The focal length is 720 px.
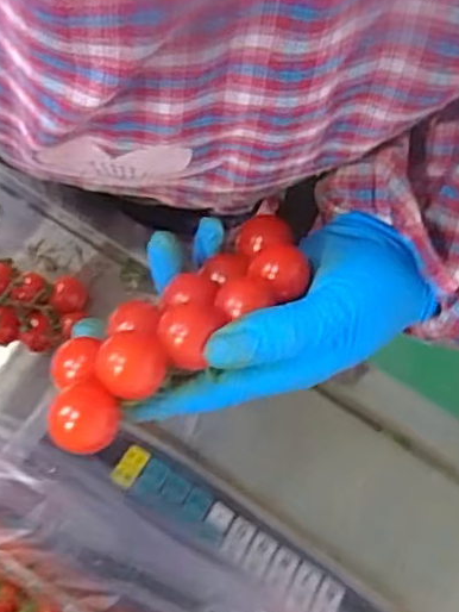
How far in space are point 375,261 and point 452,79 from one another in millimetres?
84

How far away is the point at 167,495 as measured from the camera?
457mm

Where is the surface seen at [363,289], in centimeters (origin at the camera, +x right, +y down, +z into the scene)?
(5.3, -0.7, 28.5)

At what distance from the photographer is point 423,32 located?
0.22 m

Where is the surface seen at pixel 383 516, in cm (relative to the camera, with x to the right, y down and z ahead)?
(10.6, 14.4, 51.8)

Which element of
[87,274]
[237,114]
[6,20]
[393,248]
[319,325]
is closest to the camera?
[6,20]

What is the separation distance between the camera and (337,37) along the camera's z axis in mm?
213

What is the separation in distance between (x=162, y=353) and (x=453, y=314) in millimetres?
119

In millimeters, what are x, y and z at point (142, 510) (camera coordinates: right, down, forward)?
(-53, 122, 443)

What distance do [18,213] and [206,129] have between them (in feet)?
1.09

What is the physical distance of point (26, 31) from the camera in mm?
190

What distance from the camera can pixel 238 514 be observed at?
0.46m

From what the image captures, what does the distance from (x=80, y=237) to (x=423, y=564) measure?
1.097 feet

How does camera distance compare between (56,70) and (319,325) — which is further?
(319,325)

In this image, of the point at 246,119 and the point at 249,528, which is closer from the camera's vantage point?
the point at 246,119

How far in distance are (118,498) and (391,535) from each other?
198 millimetres

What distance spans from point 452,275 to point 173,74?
0.449ft

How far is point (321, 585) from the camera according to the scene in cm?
45.4

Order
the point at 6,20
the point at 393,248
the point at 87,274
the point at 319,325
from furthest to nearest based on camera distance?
the point at 87,274
the point at 393,248
the point at 319,325
the point at 6,20

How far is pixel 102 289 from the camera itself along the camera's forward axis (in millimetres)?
532

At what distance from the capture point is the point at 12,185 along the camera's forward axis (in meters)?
0.53

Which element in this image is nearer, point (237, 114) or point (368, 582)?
point (237, 114)

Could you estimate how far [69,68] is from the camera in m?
0.20
